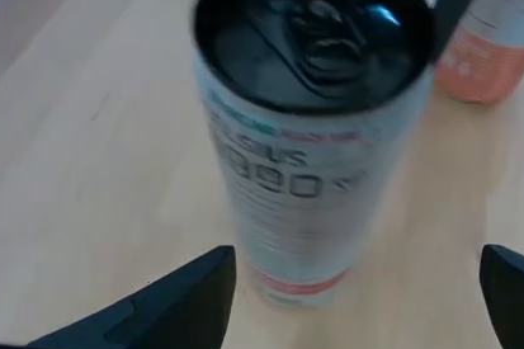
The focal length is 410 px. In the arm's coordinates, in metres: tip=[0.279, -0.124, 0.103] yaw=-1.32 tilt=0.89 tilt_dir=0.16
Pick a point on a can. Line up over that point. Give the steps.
Can: at (312, 123)
Where the gripper would land: (313, 342)
Gap right in the image ≈ -0.014 m
Gap up in the image ≈ 0.018 m
Image right, in the arm's axes = (cos(yaw), sin(yaw)) = (cos(-1.32), sin(-1.32)) = (0.248, -0.969)
Image up, in the arm's axes = (-sin(yaw), cos(yaw)) = (0.969, 0.248)
Move = gap right · image right + gap up · image up = -0.014 · (0.248, -0.969) + 0.018 · (0.969, 0.248) = (0.014, 0.018) m
Target = tip + move = (0.279, -0.124) + (0.014, 0.018) = (0.293, -0.106) m
Distance to move = √(0.014² + 0.018²) = 0.023 m
Lined up to begin with (within 0.02 m)? 0.023 ≥ 0.02, so no
